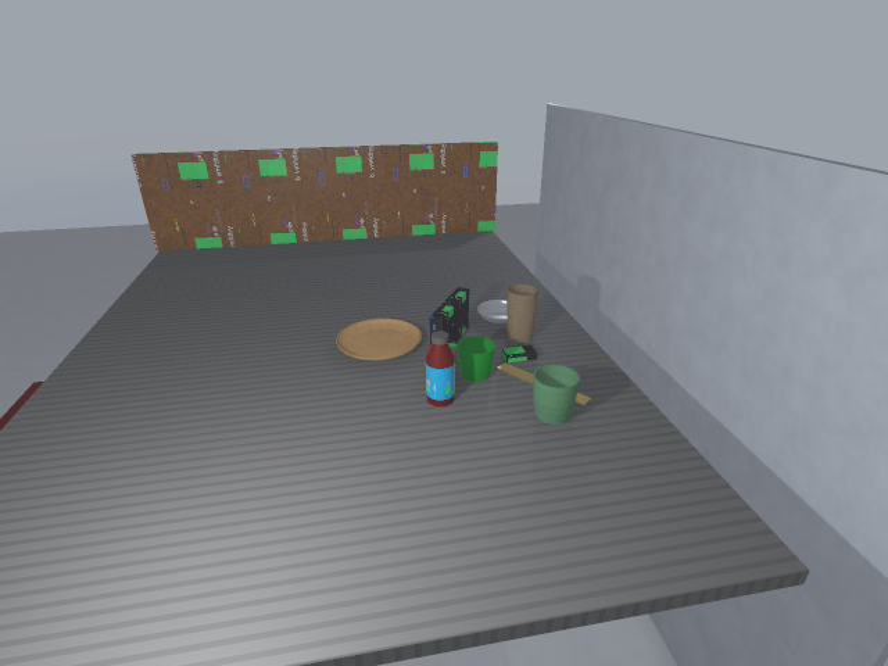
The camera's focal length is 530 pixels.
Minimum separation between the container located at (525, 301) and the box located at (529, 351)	0.039m
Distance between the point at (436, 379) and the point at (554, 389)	0.214m
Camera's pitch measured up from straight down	63°
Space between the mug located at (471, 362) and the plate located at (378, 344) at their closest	0.079m
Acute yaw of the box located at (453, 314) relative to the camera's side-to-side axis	69°
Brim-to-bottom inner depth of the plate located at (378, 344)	0.017m
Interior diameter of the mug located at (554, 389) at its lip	0.075m
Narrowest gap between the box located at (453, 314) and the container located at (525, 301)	0.096m
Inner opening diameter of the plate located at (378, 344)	0.189m
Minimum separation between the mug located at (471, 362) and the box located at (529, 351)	0.046m
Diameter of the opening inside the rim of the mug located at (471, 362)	0.070m
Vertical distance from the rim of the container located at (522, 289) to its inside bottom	0.113m
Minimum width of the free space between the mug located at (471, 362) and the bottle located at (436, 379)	0.052m
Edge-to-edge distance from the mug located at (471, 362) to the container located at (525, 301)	0.124m
